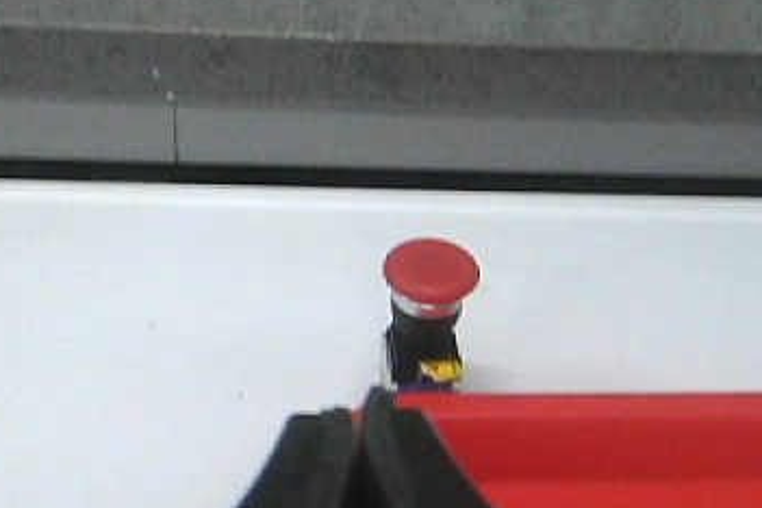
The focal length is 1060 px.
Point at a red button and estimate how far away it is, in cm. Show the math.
Position in the image: (426, 270)
Opposite edges: (385, 271), (478, 271)
Span in the image = 478 − 385 = 93 px
Physical span ≈ 3.7 cm
Depth = focal length × physical span ÷ span in the image = 1060 × 3.7 ÷ 93 = 42.2 cm
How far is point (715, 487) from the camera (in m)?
0.432
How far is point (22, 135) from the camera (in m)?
0.573
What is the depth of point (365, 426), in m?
0.115
